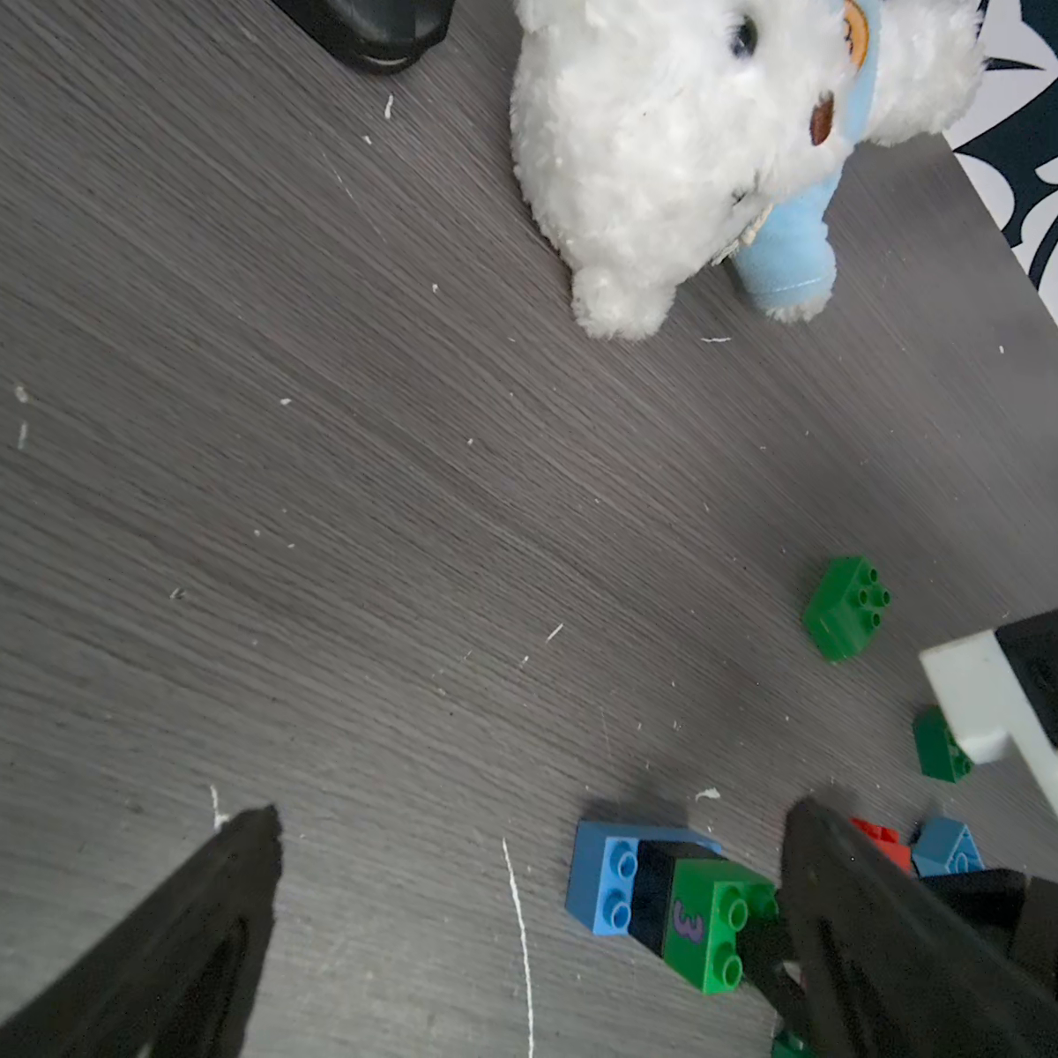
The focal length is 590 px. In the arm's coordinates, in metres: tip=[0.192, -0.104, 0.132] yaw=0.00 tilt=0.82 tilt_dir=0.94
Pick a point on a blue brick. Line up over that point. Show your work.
Blue brick: at (607, 843)
Where the gripper would land: (332, 725)
Error right in the picture ≈ 0.098 m
Error up in the picture ≈ -0.046 m
Picture right, in the arm's axes = (cos(yaw), sin(yaw)) = (cos(0.00), sin(0.00)) = (1.000, 0.000)
Picture up, in the arm's axes = (-sin(yaw), cos(yaw)) = (0.000, 1.000)
Move = error right · picture right + error up · picture up = 0.098 · (1.000, 0.000) + (-0.046) · (0.000, 1.000) = (0.098, -0.046) m
Goal = tip + move = (0.192, -0.104) + (0.098, -0.046) = (0.290, -0.150) m
Length of the move = √(0.098² + (-0.046)²) = 0.108 m
Lined up to begin with (within 0.02 m)? 0.108 ≥ 0.02, so no
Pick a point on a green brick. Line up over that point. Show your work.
Green brick: at (847, 607)
Where the gripper would land: (332, 725)
Error right in the picture ≈ 0.264 m
Error up in the picture ≈ 0.036 m
Picture right, in the arm's axes = (cos(yaw), sin(yaw)) = (cos(0.00), sin(0.00)) = (1.000, 0.000)
Picture up, in the arm's axes = (-sin(yaw), cos(yaw)) = (0.000, 1.000)
Move = error right · picture right + error up · picture up = 0.264 · (1.000, 0.000) + 0.036 · (0.000, 1.000) = (0.264, 0.036) m
Goal = tip + move = (0.192, -0.104) + (0.264, 0.036) = (0.456, -0.068) m
Length of the move = √(0.264² + 0.036²) = 0.266 m
Lined up to begin with (within 0.02 m)? 0.266 ≥ 0.02, so no
